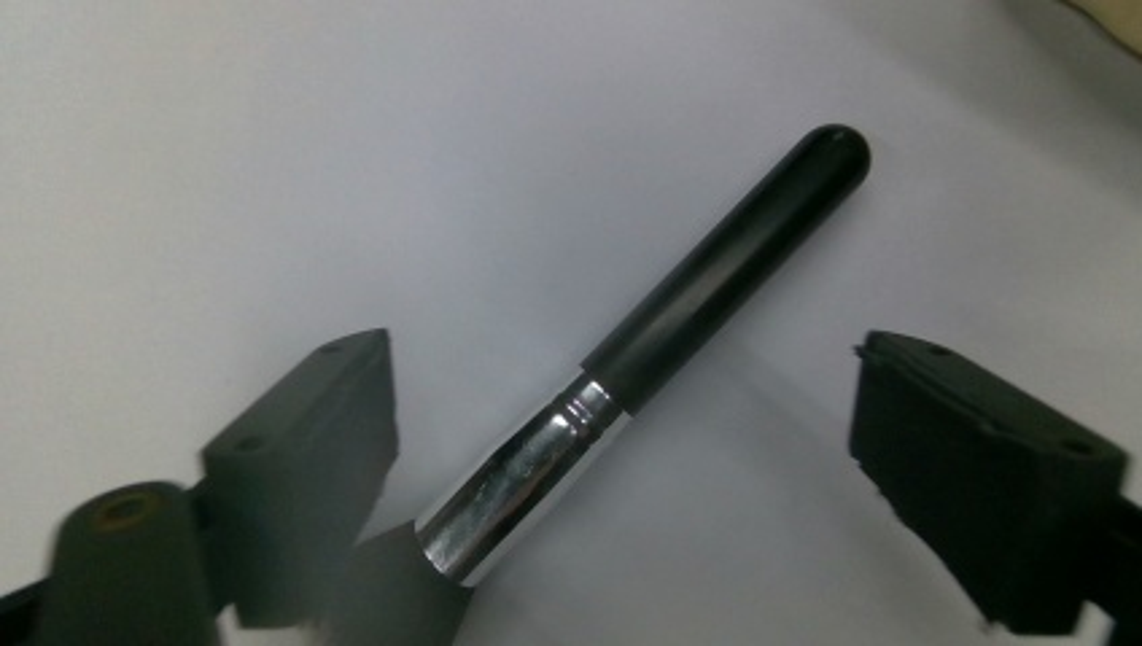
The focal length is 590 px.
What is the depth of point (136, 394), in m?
0.160
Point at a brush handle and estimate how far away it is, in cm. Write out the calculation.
Position in the image: (728, 275)
Endpoints: (605, 389), (858, 136)
Size in pixels = √((858 - 605)² + (389 - 136)²) = 358 px
Actual size ≈ 7.6 cm
Distance = focal length · actual size / size in pixels = 590 · 7.6 / 358 = 12.5 cm
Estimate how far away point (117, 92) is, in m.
0.171
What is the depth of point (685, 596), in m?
0.132
